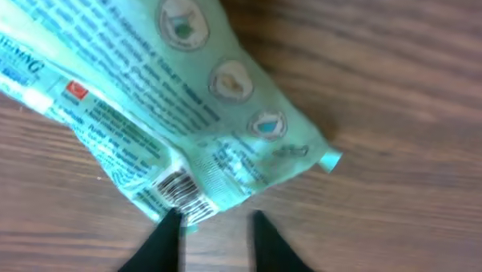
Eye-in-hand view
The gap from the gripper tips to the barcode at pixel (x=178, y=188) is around 0.02 m.
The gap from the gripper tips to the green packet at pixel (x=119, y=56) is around 0.07 m.
